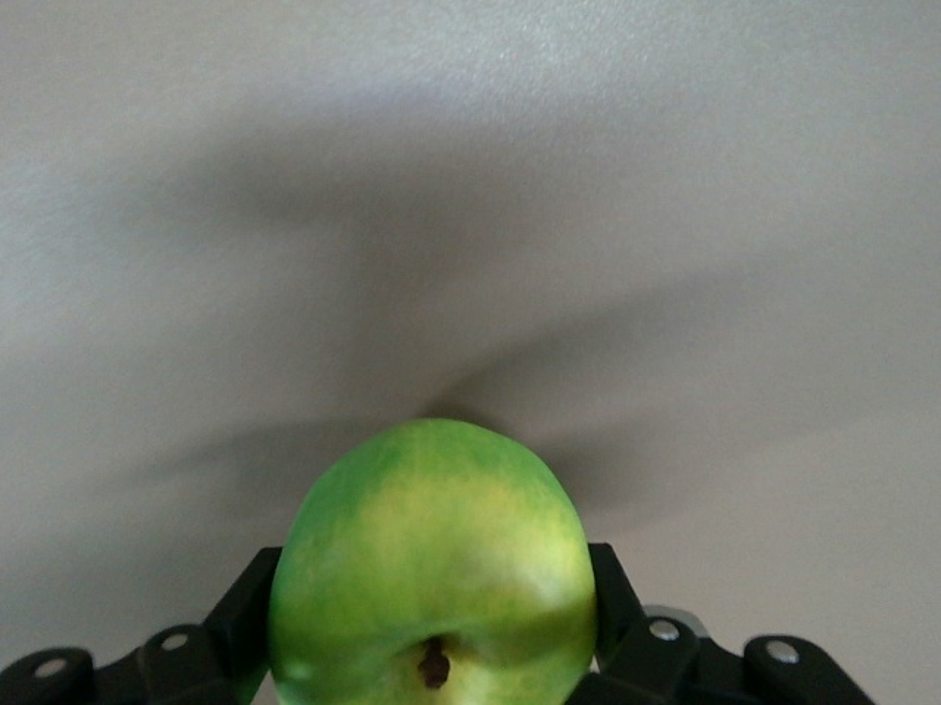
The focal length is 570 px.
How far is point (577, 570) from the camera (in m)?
0.123
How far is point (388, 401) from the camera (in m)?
0.181
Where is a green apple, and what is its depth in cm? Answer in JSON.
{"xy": [435, 579], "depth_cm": 11.1}
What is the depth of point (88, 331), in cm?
16.9
